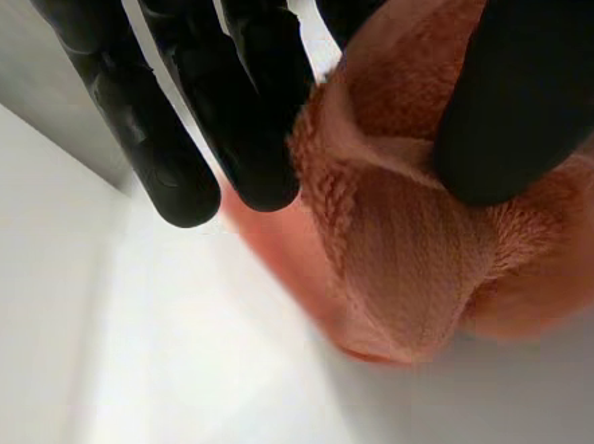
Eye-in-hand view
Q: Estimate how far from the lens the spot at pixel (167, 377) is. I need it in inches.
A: 13.2in
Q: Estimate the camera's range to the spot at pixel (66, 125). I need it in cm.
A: 68.6cm
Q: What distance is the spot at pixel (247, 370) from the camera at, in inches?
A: 11.0in
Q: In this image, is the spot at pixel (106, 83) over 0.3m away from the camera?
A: no
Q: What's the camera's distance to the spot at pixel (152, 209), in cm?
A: 57.3cm
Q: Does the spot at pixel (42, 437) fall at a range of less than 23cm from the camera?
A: no
